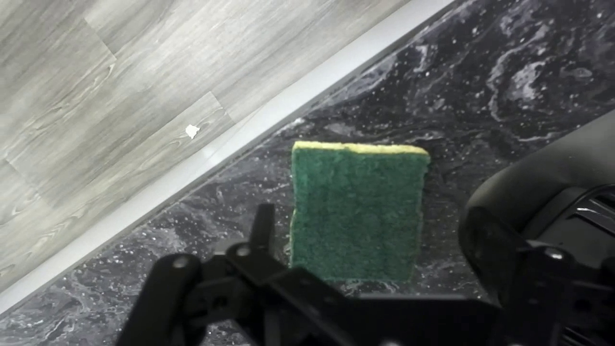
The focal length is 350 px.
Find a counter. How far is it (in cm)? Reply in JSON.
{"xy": [523, 91], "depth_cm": 17.8}
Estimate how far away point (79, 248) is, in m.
1.432
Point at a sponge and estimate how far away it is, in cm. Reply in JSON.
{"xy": [358, 211], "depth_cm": 18.5}
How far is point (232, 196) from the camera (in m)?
0.210
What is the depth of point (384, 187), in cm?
18.1
